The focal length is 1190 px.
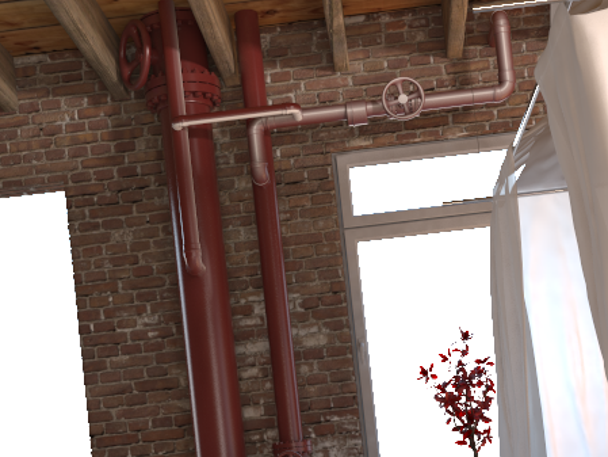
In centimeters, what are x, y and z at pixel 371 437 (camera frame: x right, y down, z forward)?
(35, 109, 617)

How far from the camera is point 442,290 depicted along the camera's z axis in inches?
248

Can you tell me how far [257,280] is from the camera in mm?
6291

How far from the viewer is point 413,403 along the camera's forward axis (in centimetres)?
620

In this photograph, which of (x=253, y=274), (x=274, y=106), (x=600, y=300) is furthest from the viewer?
(x=253, y=274)

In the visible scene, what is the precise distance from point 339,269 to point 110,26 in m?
1.67

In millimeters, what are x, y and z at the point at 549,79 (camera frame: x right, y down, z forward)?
(644, -388, 3212)

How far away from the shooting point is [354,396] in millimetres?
6141

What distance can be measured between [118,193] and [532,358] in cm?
285

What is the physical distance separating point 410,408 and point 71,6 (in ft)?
8.40

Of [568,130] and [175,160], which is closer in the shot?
[568,130]

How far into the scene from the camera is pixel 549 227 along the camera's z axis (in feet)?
16.1

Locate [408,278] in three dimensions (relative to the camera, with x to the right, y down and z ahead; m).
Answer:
(0.55, 0.26, 6.32)

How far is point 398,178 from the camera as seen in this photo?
6.42 meters

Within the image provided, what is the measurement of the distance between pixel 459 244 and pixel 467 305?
0.33 meters

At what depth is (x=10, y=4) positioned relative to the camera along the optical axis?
6.00 m

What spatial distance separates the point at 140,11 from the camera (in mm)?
6204

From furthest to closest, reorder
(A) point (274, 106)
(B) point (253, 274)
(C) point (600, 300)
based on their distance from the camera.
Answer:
(B) point (253, 274) → (A) point (274, 106) → (C) point (600, 300)

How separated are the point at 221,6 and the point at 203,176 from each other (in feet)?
2.69

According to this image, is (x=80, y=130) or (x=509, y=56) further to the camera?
(x=80, y=130)

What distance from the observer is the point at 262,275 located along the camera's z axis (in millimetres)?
6082

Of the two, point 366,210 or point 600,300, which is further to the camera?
point 366,210

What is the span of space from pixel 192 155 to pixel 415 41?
1327 millimetres
